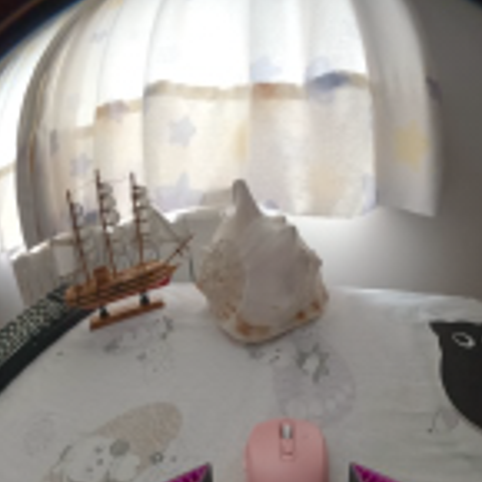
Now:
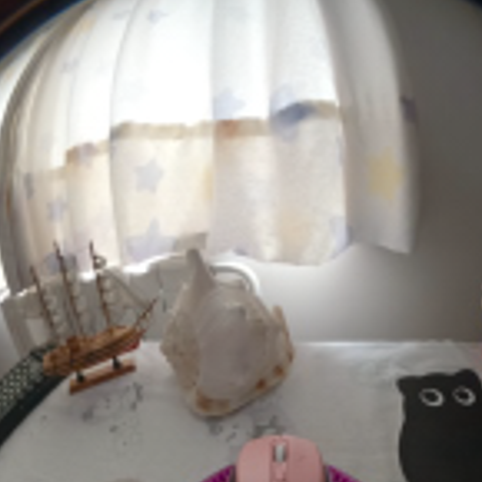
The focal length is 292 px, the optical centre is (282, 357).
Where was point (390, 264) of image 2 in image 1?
[414, 226]
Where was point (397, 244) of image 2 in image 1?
[422, 207]
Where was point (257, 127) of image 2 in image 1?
[293, 92]
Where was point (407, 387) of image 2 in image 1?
[439, 329]
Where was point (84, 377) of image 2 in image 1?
[108, 313]
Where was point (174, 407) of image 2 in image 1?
[209, 336]
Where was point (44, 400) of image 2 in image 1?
[61, 337]
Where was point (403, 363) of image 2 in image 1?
[433, 311]
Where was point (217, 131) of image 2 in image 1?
[254, 92]
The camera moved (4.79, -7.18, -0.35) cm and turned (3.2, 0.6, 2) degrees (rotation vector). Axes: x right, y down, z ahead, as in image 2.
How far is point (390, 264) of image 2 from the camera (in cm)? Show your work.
Same point in image 1: (414, 226)
Lens distortion: too large to triangulate
Estimated depth: about 65.0 cm
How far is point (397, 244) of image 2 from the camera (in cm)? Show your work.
Same point in image 1: (422, 207)
Lens distortion: too large to triangulate
Estimated depth: about 55.4 cm
